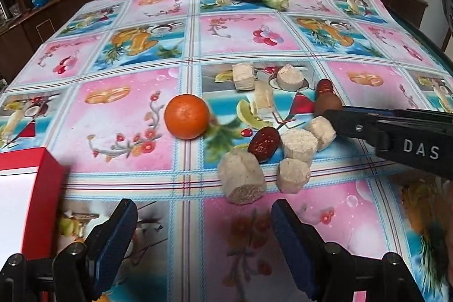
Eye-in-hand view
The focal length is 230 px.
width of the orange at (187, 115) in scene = 3.3 cm
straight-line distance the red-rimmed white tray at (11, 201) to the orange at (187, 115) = 17.0 cm
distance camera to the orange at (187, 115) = 16.1 cm
